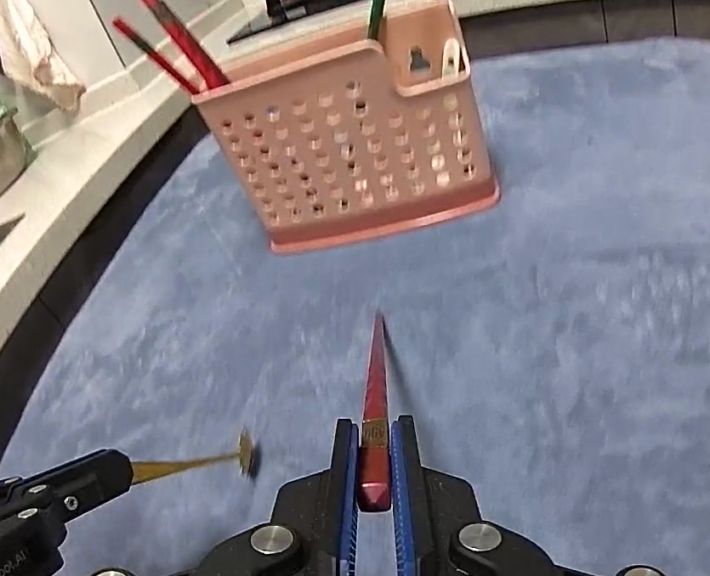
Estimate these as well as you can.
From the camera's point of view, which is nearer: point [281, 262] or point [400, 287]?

point [400, 287]

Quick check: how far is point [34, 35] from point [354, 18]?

~60.2 cm

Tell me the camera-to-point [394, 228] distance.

~39.2 cm

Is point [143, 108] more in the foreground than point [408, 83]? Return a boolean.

false

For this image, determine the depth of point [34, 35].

~77.1 cm

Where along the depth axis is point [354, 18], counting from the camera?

~74.7 cm

